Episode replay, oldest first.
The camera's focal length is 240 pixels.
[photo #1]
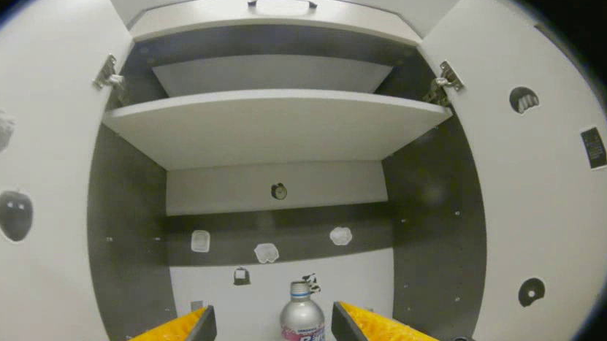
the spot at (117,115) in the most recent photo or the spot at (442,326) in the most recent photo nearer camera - the spot at (117,115) in the most recent photo
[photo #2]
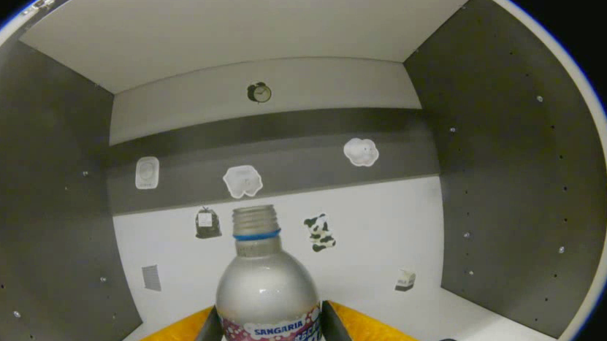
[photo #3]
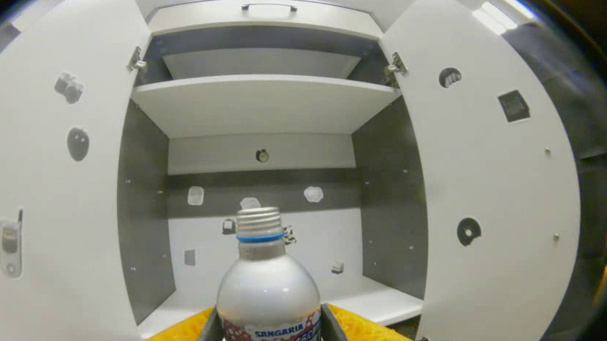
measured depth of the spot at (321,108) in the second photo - 30.9 centimetres
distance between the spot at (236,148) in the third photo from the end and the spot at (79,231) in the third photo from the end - 28.7 centimetres
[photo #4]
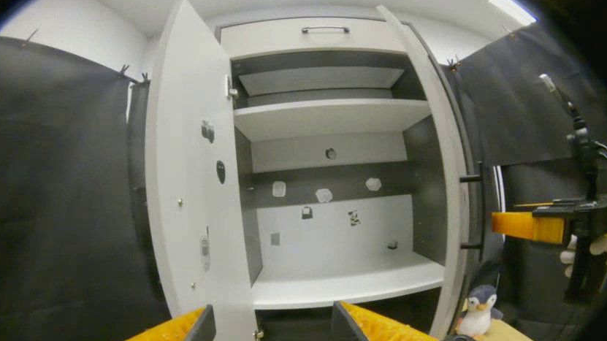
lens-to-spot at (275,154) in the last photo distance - 70.0 centimetres
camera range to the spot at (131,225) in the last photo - 82.6 centimetres
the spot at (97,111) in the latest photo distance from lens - 69.4 centimetres
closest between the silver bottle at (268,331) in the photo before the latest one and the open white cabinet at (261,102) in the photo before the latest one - the silver bottle
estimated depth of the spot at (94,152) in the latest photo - 67.7 centimetres
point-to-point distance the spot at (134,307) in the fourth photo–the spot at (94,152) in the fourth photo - 80.3 centimetres
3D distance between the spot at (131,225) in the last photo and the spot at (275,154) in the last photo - 77.4 centimetres
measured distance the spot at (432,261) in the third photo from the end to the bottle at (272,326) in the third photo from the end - 30.8 centimetres
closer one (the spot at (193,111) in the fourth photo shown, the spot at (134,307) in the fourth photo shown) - the spot at (193,111) in the fourth photo shown
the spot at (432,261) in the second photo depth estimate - 29.4 centimetres
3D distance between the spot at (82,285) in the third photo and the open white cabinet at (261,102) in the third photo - 42.9 centimetres
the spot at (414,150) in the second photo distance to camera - 31.9 centimetres
